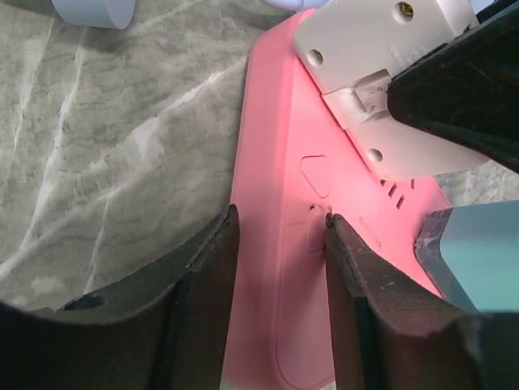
After a horizontal flip of the picture, would the pink power strip sit further to the left or right than the teal adapter located at (491,256)?
Options: right | left

right

If the image were rotated 180 degrees in its own plane, which side of the pink power strip would the teal adapter located at (491,256) be on, right or left?
Options: left | right

left

Laying a cloth over one half of the frame, left or right, which half leaves the white adapter located at (362,39) uncovered?
Options: right | left

left

